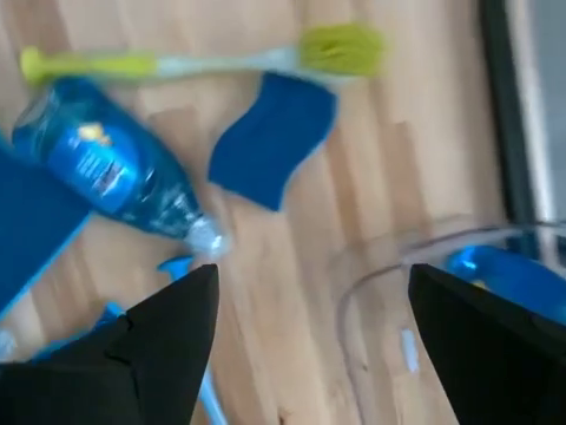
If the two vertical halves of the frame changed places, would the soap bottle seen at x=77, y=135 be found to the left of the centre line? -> no
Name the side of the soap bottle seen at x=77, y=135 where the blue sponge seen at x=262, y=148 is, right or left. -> right
